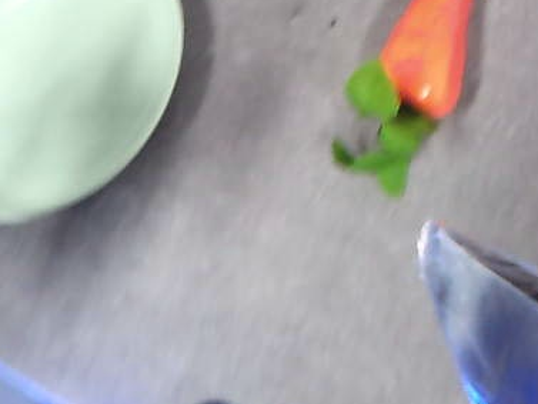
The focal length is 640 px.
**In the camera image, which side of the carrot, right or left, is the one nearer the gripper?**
left

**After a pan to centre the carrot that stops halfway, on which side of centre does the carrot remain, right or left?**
right

